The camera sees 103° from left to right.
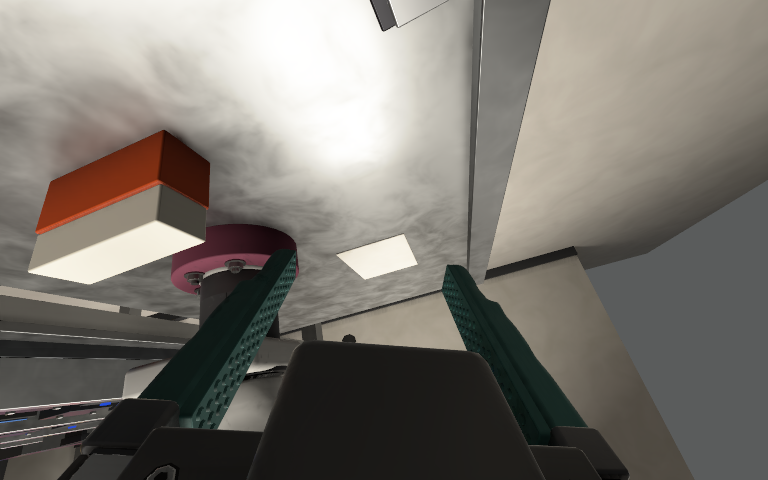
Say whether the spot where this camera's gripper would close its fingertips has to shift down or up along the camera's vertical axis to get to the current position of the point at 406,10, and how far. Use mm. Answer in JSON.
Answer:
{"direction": "up", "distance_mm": 164}

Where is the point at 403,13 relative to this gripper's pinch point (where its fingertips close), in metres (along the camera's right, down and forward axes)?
(0.020, -0.163, 0.030)

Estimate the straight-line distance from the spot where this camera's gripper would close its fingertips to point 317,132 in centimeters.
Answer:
18.5

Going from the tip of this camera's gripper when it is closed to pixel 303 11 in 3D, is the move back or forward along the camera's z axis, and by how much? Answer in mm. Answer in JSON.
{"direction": "forward", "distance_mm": 34}

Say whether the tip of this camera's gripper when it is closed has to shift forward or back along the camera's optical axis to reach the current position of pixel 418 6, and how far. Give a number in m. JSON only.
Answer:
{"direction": "forward", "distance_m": 0.028}

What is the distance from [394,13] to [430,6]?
0.94 inches

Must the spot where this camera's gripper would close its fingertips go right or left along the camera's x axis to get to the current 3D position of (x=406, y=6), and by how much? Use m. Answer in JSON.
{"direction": "right", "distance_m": 0.021}

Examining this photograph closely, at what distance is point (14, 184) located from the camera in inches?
10.81

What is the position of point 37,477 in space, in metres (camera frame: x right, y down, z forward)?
(-3.408, 2.336, 3.001)

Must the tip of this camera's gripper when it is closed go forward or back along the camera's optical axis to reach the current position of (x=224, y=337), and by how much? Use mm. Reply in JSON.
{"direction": "back", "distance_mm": 76}

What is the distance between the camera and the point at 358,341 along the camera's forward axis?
14.009ft

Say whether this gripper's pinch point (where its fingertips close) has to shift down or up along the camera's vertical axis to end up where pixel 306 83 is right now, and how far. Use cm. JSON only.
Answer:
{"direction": "up", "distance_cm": 14.4}

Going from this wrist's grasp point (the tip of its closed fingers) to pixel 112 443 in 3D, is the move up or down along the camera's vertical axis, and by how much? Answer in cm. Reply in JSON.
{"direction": "down", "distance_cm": 2.2}

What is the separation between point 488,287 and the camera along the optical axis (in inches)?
162.37

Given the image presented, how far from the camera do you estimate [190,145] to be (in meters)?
0.28

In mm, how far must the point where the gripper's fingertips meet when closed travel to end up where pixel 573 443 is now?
114

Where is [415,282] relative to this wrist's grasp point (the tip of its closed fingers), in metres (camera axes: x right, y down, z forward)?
(0.094, 0.100, 0.674)

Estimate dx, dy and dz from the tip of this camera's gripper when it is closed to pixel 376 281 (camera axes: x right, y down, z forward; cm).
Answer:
(-1.2, 8.6, 59.0)
